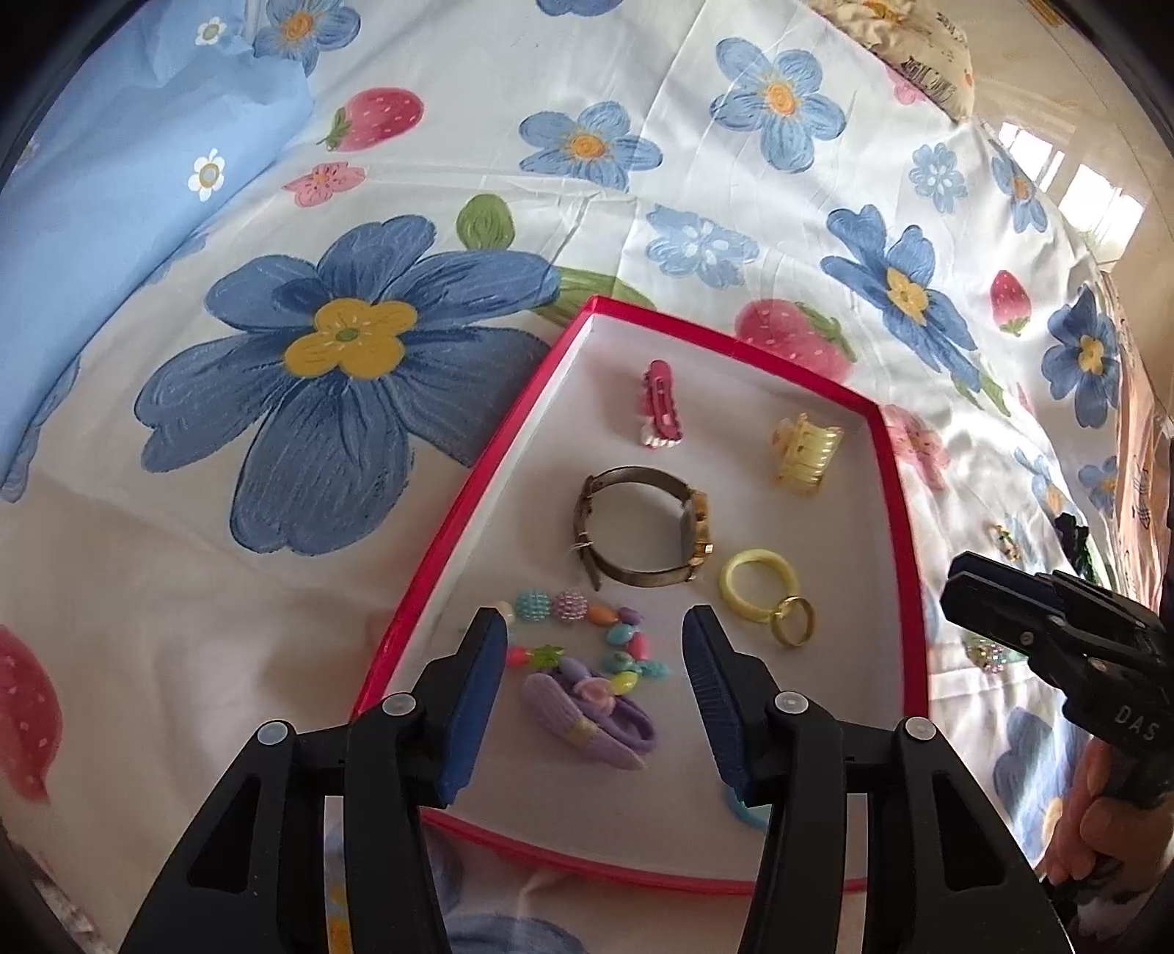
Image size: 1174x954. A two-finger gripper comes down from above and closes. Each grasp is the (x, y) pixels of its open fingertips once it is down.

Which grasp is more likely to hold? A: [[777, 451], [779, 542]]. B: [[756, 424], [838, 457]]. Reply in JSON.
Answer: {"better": "B", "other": "finger_hits_object"}

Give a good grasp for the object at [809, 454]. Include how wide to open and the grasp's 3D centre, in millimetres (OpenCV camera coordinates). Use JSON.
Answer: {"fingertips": [[764, 437], [835, 466]], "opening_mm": 50, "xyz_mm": [118, -29, 240]}

